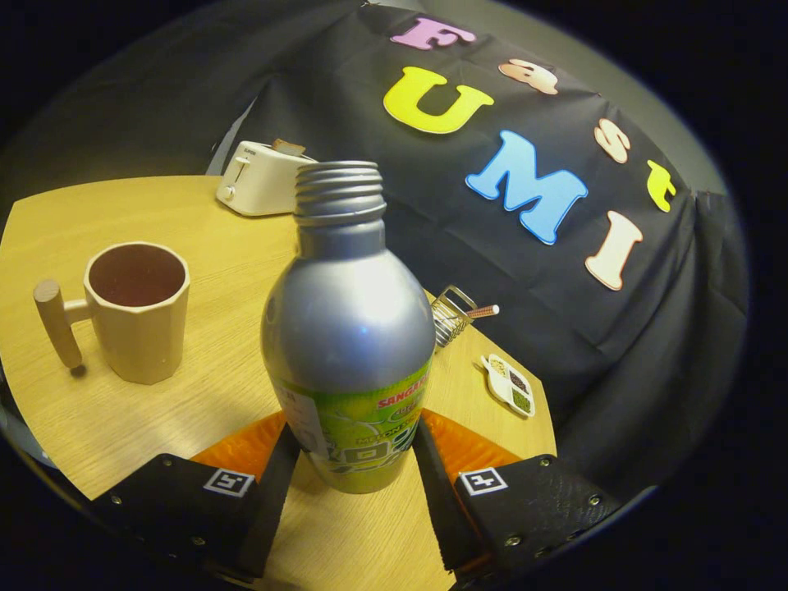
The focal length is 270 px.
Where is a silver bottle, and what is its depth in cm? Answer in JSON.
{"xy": [346, 327], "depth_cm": 7.3}
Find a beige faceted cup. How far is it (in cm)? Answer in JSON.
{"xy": [139, 316], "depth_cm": 12.8}
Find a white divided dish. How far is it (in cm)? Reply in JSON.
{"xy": [508, 385], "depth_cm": 42.8}
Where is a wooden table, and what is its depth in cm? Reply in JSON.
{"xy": [213, 387], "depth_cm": 21.3}
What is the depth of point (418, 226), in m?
0.729
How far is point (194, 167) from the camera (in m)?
0.791
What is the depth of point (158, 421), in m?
0.156
